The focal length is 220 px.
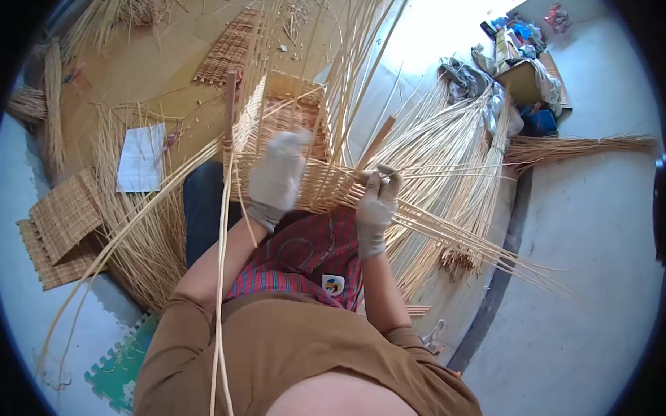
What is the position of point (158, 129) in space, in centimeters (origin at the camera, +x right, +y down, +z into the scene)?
(-75.0, -34.1, 69.7)

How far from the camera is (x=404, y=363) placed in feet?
0.71

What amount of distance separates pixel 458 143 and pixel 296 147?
3.984ft

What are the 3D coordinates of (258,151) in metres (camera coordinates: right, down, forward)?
(-0.142, -0.110, 0.401)

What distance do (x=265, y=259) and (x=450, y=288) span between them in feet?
3.66

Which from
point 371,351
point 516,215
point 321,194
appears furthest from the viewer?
point 516,215

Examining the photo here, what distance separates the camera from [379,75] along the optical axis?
1.10 meters

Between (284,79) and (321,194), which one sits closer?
(321,194)

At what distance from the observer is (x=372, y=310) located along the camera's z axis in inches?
15.97

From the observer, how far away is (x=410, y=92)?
111.7cm

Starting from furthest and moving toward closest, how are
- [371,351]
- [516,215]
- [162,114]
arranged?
[516,215], [162,114], [371,351]

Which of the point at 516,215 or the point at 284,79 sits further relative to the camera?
the point at 516,215

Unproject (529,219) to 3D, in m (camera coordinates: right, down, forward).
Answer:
(1.473, 0.082, 1.181)

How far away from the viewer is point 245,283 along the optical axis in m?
0.44

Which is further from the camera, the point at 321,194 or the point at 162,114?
the point at 162,114

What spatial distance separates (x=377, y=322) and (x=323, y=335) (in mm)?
226

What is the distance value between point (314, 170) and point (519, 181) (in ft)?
6.04

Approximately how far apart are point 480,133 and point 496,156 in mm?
199

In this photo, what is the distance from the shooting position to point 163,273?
0.64 metres

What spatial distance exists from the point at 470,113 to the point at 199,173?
159.3cm

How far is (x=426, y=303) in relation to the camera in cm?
107.3

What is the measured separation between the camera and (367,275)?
407 millimetres

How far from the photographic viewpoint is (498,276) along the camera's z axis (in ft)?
3.94
